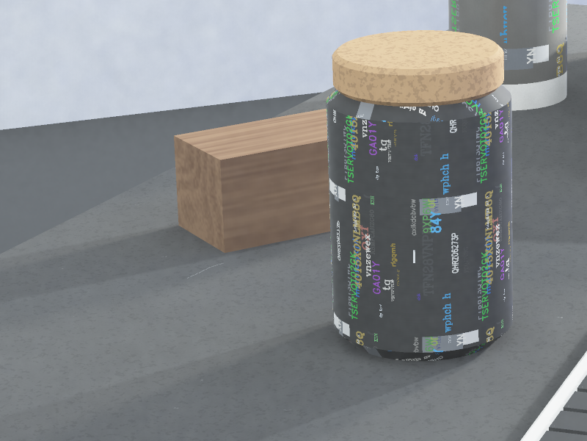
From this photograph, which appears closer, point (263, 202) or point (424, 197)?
point (424, 197)

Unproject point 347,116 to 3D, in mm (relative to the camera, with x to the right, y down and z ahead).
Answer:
(21, -41, 891)

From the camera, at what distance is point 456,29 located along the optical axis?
4.179 feet

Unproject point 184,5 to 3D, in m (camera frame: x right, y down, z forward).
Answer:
(-0.228, -0.449, 4.757)

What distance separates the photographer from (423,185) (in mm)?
886

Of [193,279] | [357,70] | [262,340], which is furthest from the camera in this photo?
[193,279]

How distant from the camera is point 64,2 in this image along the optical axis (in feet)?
15.34

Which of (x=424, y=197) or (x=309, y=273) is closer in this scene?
(x=424, y=197)

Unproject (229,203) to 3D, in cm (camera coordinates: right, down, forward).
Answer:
(-3.0, -0.8, 104.6)

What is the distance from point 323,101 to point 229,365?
408 mm

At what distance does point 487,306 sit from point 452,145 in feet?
0.24

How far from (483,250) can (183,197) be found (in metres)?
0.22

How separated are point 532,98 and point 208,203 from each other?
27.8 cm

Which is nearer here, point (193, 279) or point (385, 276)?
point (385, 276)

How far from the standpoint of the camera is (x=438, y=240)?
2.929ft

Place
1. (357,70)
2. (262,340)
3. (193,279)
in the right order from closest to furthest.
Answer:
(357,70), (262,340), (193,279)

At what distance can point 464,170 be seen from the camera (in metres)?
0.89

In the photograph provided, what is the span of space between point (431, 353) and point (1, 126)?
3.87 meters

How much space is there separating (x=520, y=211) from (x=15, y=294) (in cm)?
25.1

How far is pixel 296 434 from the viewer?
0.85m

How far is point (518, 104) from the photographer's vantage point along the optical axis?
4.159 feet

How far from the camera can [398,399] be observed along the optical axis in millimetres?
878

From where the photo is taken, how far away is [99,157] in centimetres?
449.0
